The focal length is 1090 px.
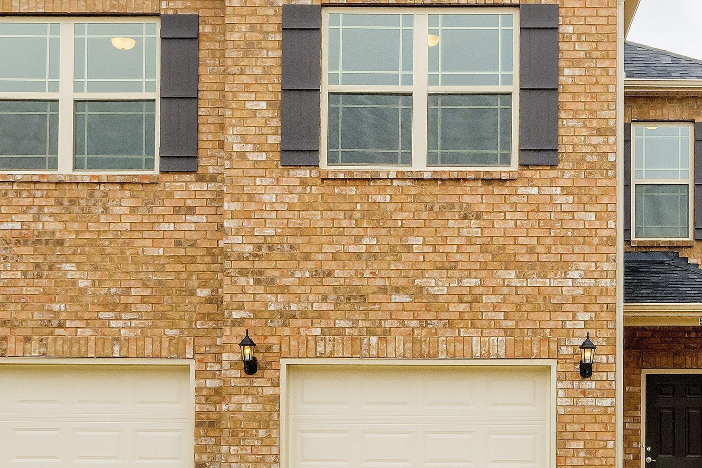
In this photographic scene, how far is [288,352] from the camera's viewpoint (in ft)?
34.1

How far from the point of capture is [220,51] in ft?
36.2

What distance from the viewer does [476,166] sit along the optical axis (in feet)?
34.2

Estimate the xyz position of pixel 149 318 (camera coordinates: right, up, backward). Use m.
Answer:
(-1.98, -0.83, -10.83)

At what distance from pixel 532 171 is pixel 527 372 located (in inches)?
75.8

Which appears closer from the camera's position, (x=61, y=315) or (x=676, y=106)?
(x=61, y=315)

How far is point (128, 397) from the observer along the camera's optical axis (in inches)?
434

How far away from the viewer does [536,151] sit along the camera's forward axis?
10.3m

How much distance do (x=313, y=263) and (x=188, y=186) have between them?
156cm

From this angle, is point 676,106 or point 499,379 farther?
point 676,106

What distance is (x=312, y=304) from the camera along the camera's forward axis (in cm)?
1039

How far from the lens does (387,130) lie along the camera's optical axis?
1051 cm

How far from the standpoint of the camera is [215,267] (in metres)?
10.8

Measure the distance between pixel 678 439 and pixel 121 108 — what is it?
27.3 ft

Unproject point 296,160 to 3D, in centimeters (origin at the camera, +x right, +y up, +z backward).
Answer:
(-52, 70, -1039)

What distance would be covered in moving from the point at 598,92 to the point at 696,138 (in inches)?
203

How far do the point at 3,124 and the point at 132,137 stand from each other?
1.32 meters

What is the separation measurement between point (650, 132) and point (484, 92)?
542cm

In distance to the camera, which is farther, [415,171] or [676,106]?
[676,106]

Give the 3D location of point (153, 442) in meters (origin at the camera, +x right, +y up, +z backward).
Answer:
(-1.97, -2.08, -10.98)

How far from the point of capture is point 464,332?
1031cm
